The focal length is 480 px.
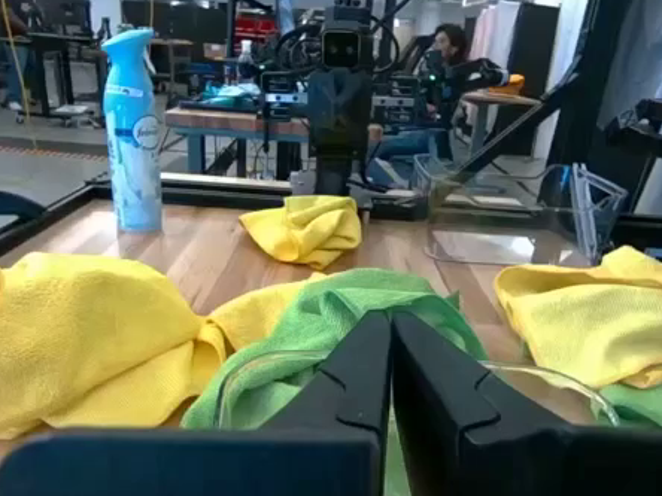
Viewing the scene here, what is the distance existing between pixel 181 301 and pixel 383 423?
0.369 metres

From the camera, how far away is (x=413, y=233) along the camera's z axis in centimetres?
71.2

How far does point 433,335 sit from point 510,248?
23.12 inches

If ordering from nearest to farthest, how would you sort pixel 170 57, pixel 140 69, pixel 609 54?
pixel 140 69
pixel 609 54
pixel 170 57

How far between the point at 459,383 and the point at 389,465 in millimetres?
236

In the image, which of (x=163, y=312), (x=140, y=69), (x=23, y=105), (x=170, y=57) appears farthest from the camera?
(x=23, y=105)

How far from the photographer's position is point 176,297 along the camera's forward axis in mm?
406

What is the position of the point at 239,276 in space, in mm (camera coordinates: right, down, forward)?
(-102, 32, 542)

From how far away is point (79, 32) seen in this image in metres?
4.396

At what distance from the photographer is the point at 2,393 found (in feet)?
0.949

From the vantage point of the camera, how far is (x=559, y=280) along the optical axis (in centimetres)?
42.7

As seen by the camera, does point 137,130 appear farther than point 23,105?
No

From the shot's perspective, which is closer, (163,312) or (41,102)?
(163,312)

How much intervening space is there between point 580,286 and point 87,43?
5083mm

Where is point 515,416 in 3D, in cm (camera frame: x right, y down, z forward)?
(2.4, 2.2, 6.1)

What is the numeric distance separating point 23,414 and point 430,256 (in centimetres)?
46.8

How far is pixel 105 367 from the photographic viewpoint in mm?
334

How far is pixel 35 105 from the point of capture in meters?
4.672

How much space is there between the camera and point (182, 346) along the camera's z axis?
1.244ft

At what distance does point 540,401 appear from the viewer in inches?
14.46

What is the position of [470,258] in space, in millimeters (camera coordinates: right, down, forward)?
(182, 14, 625)

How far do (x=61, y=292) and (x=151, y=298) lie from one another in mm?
76

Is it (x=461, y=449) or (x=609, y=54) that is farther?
(x=609, y=54)
